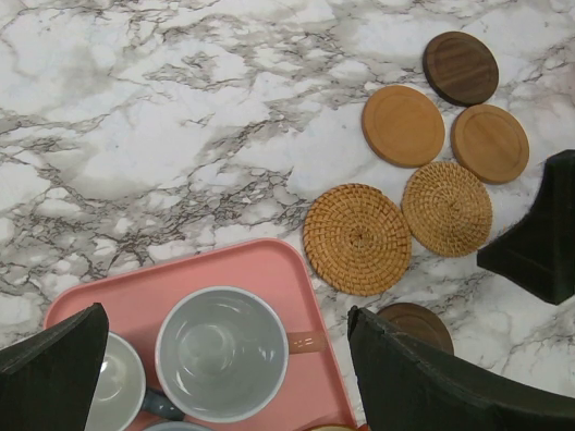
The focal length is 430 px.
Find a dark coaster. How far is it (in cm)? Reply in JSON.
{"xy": [461, 68], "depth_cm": 46.2}
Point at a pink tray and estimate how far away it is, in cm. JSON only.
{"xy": [267, 267], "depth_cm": 37.8}
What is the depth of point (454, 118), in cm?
45.3
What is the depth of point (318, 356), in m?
0.37
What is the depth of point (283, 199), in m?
0.40
